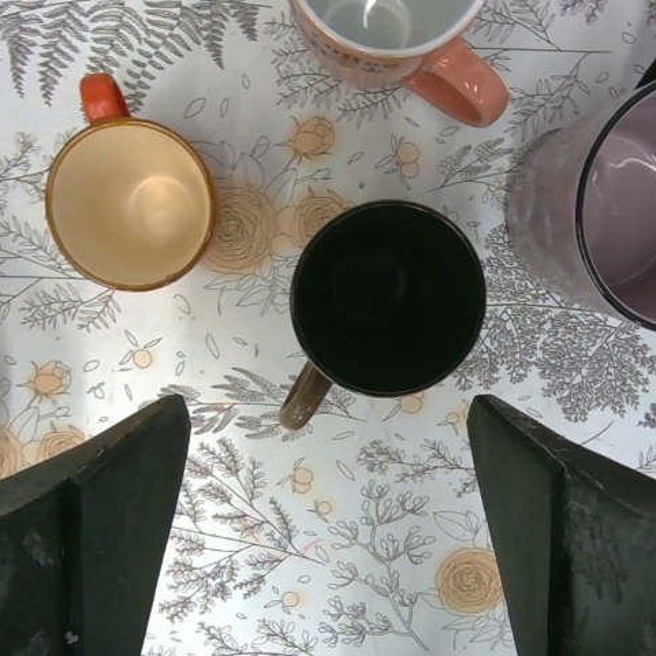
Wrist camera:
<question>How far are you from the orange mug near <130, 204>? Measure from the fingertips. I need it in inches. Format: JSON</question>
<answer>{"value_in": 6.6}</answer>
